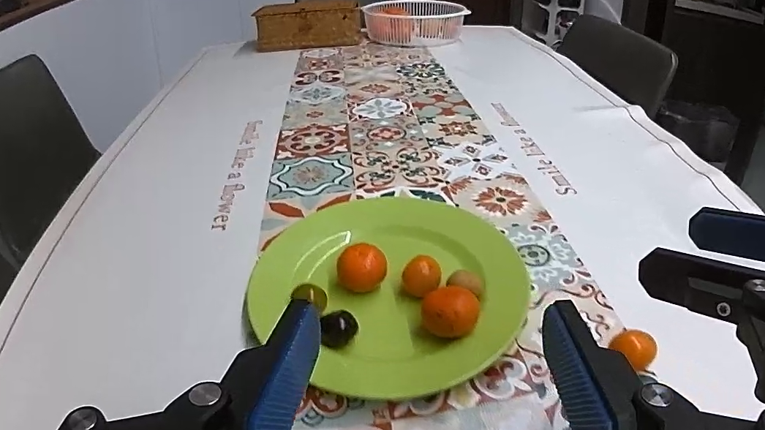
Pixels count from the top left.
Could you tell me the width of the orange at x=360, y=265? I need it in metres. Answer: about 0.039 m
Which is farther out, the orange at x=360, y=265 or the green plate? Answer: the orange
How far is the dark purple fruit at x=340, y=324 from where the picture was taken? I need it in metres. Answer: about 0.293 m
